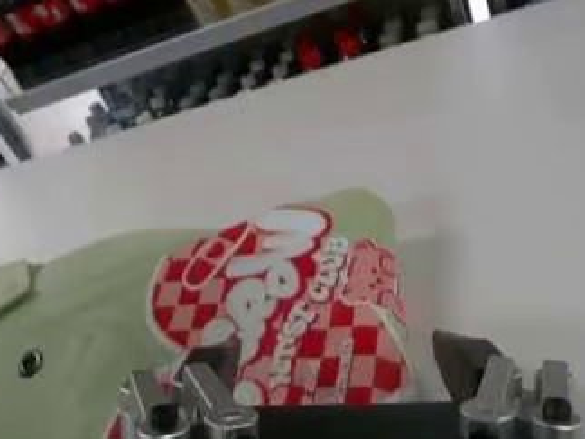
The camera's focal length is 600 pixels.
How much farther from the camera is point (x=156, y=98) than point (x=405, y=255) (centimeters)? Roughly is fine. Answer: 98 cm
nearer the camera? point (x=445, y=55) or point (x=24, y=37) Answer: point (x=445, y=55)
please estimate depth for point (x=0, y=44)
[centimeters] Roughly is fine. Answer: 119 cm
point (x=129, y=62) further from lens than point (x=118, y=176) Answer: yes
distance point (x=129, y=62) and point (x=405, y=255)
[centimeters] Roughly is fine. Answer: 96 cm
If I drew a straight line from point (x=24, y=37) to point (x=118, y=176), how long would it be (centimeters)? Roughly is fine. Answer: 81 cm
